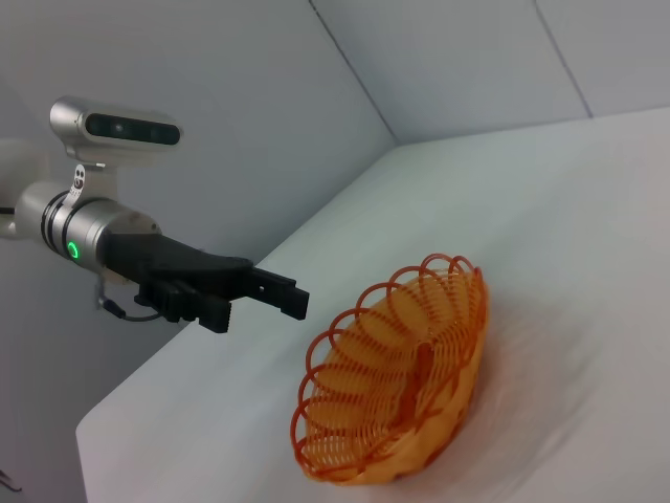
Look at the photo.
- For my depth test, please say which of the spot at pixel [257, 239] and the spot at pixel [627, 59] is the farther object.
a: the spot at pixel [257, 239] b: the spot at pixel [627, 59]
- a
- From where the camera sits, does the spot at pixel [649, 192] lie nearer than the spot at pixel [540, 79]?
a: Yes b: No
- a
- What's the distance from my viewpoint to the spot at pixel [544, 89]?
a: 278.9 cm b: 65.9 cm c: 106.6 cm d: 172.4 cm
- b
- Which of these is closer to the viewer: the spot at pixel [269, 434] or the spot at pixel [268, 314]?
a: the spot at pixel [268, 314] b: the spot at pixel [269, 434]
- b
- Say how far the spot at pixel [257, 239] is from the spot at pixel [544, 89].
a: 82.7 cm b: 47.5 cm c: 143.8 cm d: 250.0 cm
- b
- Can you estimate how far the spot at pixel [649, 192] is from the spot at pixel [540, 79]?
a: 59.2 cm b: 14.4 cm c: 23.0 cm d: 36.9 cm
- c
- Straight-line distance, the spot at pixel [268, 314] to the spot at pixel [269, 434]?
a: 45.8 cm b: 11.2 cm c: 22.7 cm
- c
